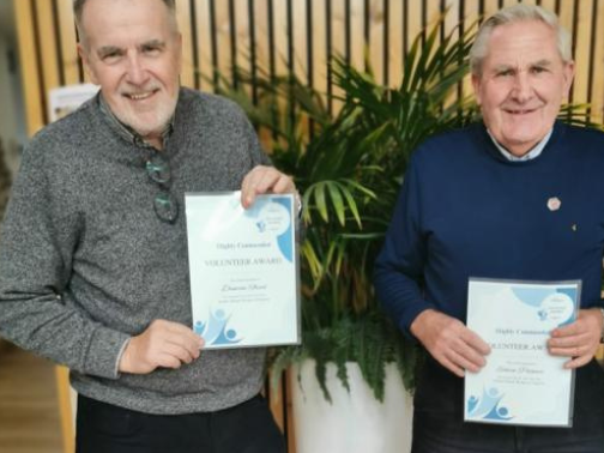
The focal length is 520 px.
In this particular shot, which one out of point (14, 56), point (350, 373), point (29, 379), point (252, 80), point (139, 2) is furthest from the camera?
point (14, 56)

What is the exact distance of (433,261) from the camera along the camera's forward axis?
1.18 m

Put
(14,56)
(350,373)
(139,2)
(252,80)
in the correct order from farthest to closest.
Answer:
(14,56), (252,80), (350,373), (139,2)

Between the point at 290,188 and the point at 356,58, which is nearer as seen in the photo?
the point at 290,188

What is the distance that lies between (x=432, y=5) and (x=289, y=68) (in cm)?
67

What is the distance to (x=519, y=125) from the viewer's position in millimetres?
1077

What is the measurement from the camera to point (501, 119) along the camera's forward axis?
1093 mm

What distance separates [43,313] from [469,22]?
1965mm

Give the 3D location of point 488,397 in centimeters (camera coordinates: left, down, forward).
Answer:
(-39, 36, 109)

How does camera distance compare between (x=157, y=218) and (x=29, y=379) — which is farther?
(x=29, y=379)

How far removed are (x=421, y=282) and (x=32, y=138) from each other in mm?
919

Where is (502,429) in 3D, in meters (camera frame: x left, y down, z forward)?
(-0.44, 0.44, 1.14)

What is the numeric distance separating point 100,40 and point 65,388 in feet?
6.19

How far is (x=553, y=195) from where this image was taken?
1.09m

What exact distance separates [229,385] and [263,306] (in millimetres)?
184

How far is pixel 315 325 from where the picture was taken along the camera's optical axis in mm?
1875

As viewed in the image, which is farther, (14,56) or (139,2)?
(14,56)

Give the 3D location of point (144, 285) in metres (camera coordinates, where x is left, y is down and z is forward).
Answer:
(0.30, 0.11, 1.04)

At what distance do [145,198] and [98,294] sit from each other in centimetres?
21

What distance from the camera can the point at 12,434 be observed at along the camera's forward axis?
325 centimetres

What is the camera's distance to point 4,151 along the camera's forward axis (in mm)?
4924

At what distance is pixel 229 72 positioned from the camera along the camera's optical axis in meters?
2.24

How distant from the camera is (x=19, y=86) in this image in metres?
5.40
